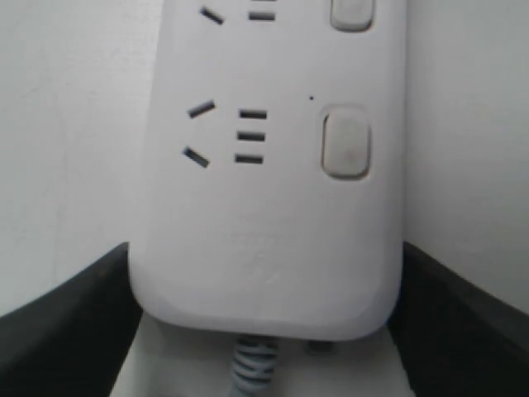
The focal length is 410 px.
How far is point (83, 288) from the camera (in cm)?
9.1
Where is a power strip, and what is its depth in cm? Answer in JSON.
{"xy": [269, 231], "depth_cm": 10.1}
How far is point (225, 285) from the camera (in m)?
0.099
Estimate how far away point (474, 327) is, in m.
0.081
